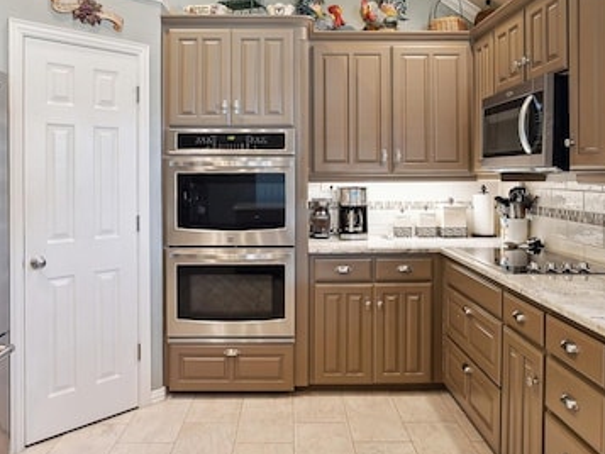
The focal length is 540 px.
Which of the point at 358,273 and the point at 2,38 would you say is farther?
the point at 358,273

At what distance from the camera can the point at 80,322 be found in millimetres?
2901

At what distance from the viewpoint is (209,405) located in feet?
11.0

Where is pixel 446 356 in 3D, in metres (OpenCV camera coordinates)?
(0.86, 0.78, 3.50)

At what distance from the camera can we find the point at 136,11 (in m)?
3.01

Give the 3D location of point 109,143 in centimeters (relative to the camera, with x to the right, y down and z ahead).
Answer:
(-110, -47, 294)

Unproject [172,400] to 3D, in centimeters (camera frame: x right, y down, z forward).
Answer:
(-82, 106, 339)

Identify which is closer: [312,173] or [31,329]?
[31,329]

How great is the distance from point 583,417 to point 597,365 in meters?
0.21

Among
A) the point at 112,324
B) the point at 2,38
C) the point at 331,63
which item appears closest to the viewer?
the point at 2,38

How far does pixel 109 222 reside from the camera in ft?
9.81

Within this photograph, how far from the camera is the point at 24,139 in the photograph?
2.57 meters

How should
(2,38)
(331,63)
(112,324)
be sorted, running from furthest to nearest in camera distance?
(331,63), (112,324), (2,38)

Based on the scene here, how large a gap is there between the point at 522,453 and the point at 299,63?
2344 mm

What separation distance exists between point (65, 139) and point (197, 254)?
42.0 inches

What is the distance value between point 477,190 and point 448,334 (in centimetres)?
128

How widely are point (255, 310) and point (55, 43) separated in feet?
6.39

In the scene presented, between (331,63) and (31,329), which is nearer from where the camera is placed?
(31,329)

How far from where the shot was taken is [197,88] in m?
3.29

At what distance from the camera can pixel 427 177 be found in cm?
387

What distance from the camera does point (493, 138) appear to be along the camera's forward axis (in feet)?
11.0

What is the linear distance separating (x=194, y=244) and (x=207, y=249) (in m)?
0.09

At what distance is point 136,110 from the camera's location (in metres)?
3.05
